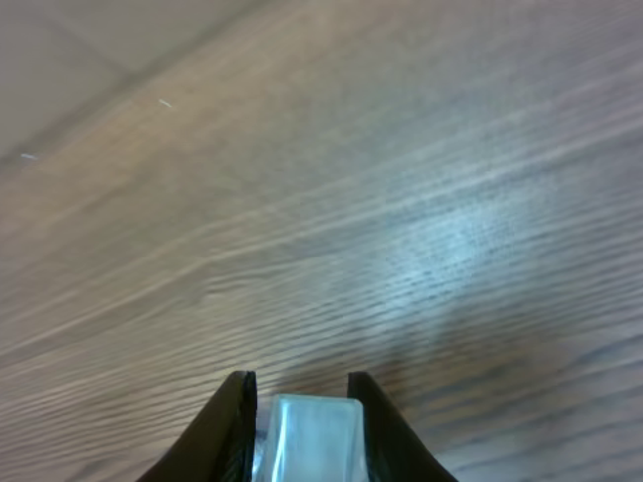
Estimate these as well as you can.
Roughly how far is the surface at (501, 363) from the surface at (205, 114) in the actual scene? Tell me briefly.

~9.4 inches

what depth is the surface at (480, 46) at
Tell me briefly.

Maybe 9.5 inches.

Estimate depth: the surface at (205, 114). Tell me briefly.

It's about 11.7 inches away.

